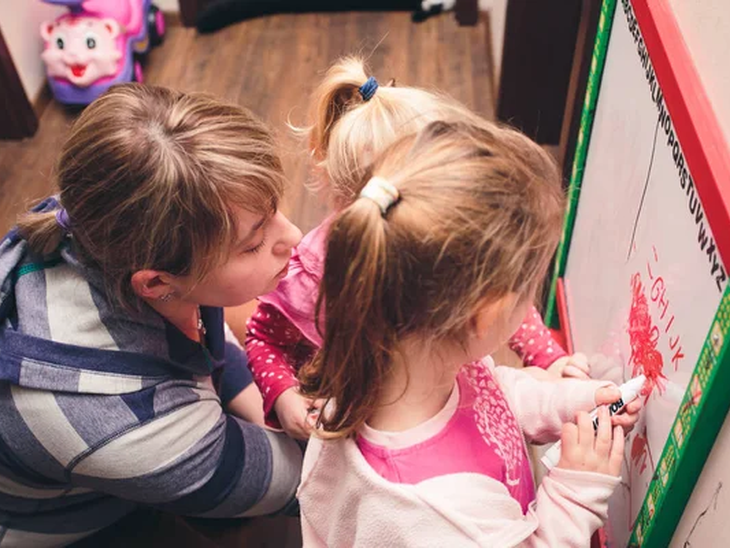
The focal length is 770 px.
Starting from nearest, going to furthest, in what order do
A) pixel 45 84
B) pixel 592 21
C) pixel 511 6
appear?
1. pixel 592 21
2. pixel 511 6
3. pixel 45 84

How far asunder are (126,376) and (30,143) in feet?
5.34

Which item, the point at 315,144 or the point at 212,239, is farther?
the point at 315,144

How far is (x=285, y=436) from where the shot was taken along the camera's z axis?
1112 millimetres

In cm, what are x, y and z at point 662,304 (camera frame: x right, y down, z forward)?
(30, 3, 78)

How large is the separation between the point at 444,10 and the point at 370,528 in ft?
7.72

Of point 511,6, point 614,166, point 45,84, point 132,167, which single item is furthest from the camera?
point 45,84

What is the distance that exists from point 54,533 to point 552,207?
830mm

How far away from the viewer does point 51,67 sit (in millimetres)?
2297

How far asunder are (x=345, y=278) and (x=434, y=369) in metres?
0.15

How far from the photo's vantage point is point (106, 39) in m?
2.29

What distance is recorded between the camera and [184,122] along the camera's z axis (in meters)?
0.84

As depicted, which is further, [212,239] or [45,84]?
[45,84]

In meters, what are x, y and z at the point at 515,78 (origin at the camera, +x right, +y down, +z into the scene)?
(0.40, -0.52, 2.05)

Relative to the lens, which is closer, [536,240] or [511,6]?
[536,240]

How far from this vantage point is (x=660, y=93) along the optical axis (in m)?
0.76

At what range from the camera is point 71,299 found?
0.91 metres

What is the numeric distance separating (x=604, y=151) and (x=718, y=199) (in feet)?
1.46

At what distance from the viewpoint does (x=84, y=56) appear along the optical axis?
7.43 ft

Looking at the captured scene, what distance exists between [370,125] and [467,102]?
1489mm

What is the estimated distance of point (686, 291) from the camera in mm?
702

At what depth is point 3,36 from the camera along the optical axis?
217 centimetres

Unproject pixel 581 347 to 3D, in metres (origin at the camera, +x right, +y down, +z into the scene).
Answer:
(0.33, 0.11, 1.16)
